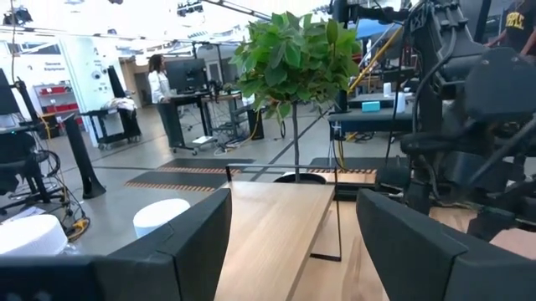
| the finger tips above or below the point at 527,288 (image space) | above |
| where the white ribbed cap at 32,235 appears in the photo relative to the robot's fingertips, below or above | below |
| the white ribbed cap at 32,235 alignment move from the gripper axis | left 14.8 cm; down 4.3 cm |
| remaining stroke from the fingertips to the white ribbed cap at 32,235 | 3.3 cm |
